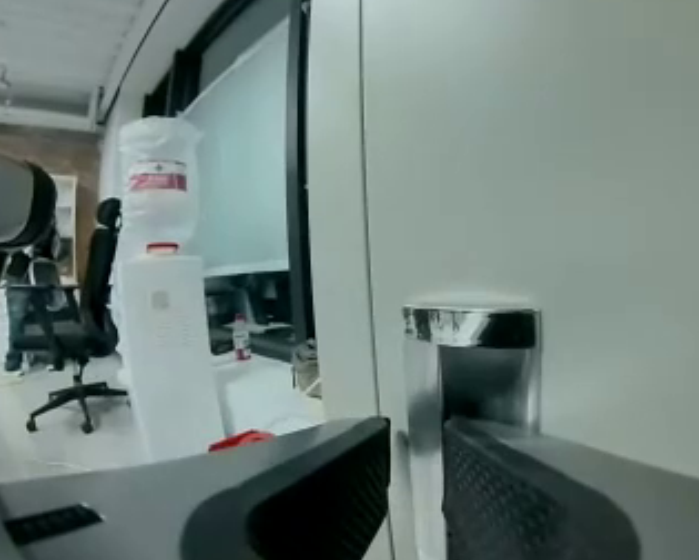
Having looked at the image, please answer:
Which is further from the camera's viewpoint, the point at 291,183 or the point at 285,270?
the point at 285,270

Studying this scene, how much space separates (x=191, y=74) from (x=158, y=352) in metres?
2.400

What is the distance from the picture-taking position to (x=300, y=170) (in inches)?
48.22

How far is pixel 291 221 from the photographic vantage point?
1269 millimetres

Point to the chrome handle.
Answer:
[473, 363]

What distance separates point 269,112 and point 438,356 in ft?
5.514

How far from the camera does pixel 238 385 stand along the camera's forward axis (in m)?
1.212

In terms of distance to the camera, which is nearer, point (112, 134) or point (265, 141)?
point (265, 141)

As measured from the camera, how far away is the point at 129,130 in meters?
1.054

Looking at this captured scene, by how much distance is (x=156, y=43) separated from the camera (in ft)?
7.432

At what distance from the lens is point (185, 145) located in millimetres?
1135

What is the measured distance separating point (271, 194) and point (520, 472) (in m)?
1.571

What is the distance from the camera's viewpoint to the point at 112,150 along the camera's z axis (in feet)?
9.587

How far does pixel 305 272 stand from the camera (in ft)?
4.191

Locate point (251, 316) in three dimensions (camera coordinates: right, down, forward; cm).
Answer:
(-63.1, 23.7, 219.6)

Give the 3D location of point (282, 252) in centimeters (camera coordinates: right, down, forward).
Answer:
(-29.3, -11.9, 148.9)

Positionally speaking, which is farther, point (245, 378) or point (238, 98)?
point (238, 98)

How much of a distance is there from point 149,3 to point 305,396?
292.1 cm
